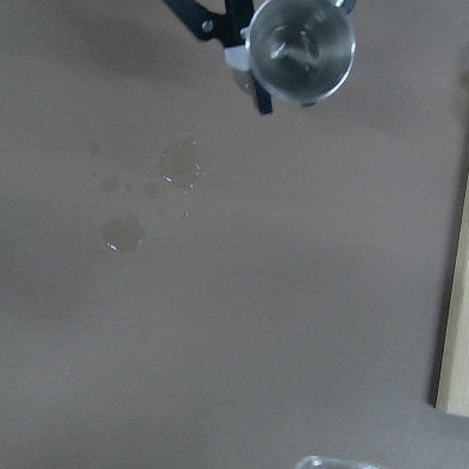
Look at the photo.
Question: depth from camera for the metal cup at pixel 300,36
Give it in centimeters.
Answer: About 26.0 cm.

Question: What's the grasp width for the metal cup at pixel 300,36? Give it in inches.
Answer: About 1.9 in.

